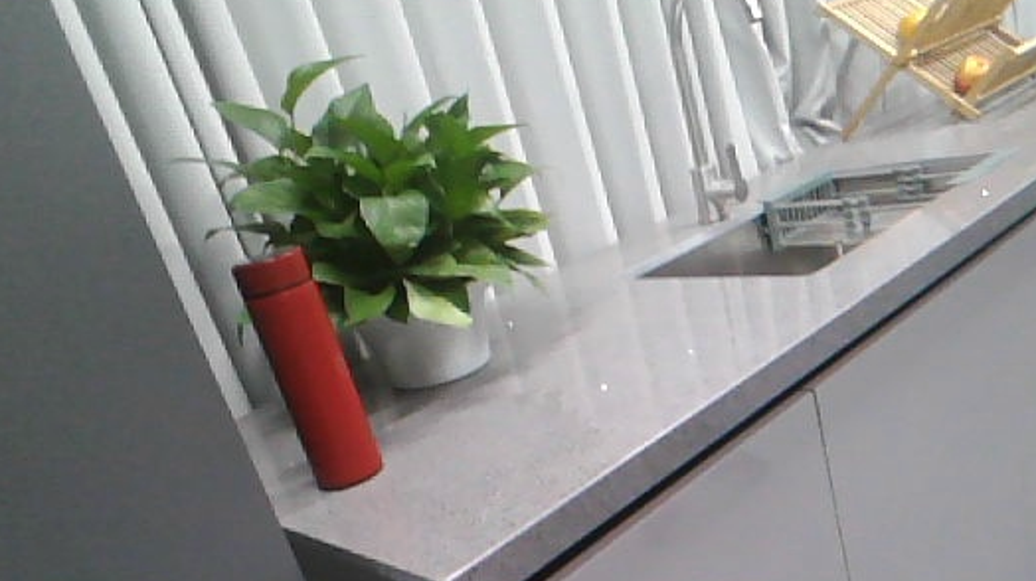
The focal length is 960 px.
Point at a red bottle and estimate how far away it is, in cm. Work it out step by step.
Location: (307, 366)
Endpoints: (267, 258), (355, 485)
Size in pixels = sqrt((355 - 267)**2 + (485 - 258)**2) = 243 px
Real size ~ 23.0 cm
Depth = focal length * real size / size in pixels = 960 * 23.0 / 243 = 90.9 cm
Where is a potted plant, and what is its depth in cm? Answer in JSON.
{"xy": [398, 230], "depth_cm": 100.1}
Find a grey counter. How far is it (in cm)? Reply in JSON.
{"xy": [631, 396], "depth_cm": 99.4}
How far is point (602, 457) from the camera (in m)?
0.87
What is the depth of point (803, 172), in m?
1.84
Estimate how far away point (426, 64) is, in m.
1.38
